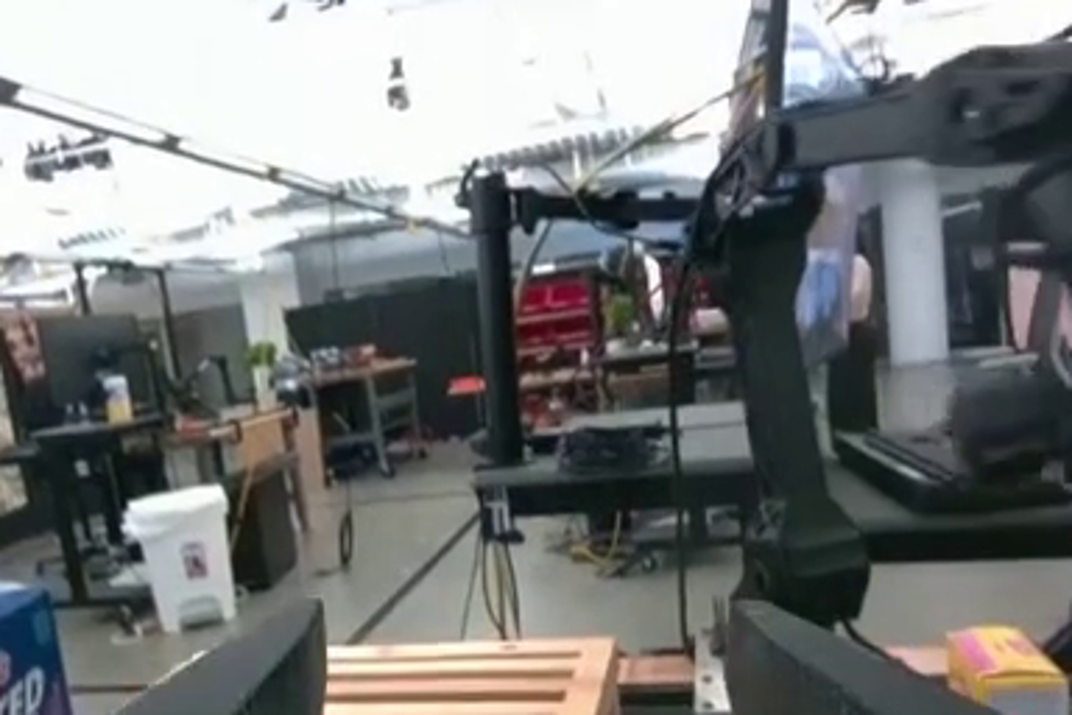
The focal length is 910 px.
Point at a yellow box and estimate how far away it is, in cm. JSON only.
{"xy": [1006, 677], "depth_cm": 47.8}
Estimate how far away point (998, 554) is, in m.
0.999
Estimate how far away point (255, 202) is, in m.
5.539
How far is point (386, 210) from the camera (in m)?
5.564
